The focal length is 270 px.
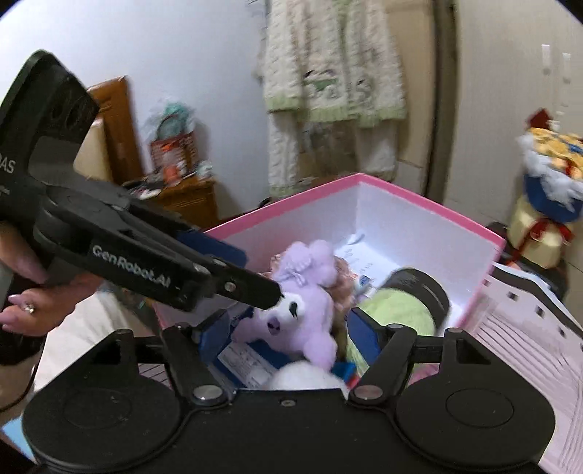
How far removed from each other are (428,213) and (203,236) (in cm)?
23.9

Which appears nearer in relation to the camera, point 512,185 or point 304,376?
point 304,376

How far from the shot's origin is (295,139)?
94.1 centimetres

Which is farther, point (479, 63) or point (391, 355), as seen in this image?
point (479, 63)

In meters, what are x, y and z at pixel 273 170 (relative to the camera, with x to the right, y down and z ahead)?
(-0.056, -0.315, 1.008)

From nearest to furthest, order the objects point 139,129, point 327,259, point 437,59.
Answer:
point 327,259, point 437,59, point 139,129

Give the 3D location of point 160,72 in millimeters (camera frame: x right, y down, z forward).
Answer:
(-623, -882, 1008)

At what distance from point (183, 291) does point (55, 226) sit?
6.1 cm

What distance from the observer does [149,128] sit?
3.627 ft

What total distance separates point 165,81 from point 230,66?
1.124ft

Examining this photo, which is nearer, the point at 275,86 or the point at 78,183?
the point at 78,183

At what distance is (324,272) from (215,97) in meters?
1.348

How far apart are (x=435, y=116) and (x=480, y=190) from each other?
339 mm

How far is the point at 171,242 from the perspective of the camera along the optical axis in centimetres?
12.1

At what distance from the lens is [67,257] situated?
8.1cm

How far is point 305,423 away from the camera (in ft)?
0.157

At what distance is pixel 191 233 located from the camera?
0.637ft

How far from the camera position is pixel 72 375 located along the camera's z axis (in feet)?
0.168

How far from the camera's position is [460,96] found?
2.176 ft

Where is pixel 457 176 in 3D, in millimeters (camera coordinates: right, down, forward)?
(609, -274, 811)

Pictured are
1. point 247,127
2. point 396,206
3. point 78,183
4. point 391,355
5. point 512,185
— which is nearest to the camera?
point 391,355

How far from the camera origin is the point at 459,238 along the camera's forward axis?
0.253 m

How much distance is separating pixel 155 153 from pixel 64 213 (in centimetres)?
128.0
